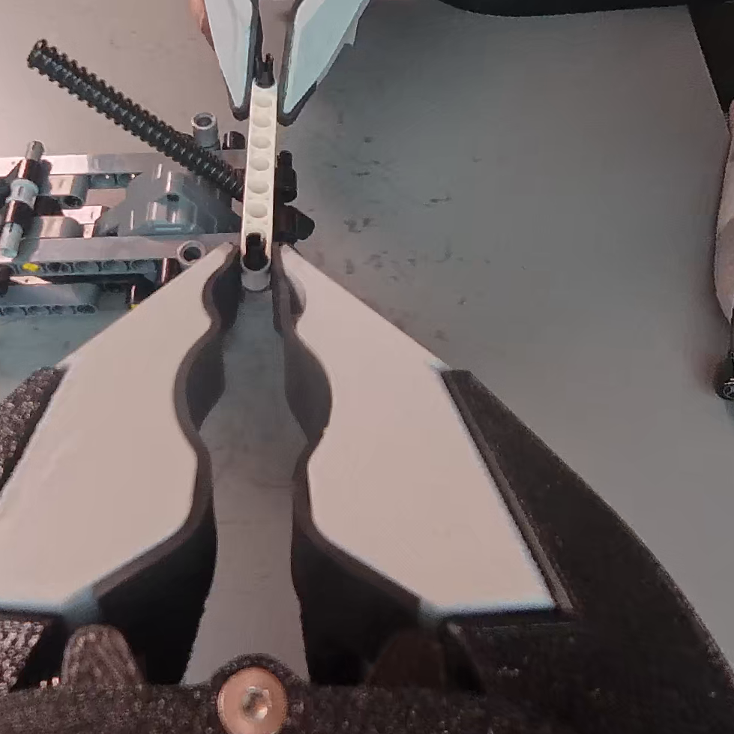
the white holed beam at (261, 171) distance from lens: 14.3 cm
line length the white holed beam at (261, 171) to the point at (409, 49): 18.0 cm
the point at (651, 12) distance to camera: 31.5 cm
the point at (82, 195) distance from lens: 17.0 cm
distance from the point at (437, 70) to the point at (438, 577): 26.4 cm
the point at (409, 49) camera range: 28.3 cm
farther from camera (the point at (438, 577) vs the point at (661, 328)): The point at (661, 328)
true distance the point at (651, 12) to the point at (661, 328): 18.6 cm
